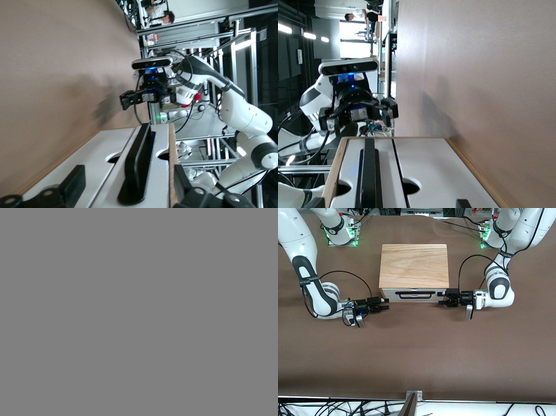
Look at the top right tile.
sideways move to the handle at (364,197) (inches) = 1.2 to the left
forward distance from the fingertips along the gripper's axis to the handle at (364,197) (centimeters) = 5.6
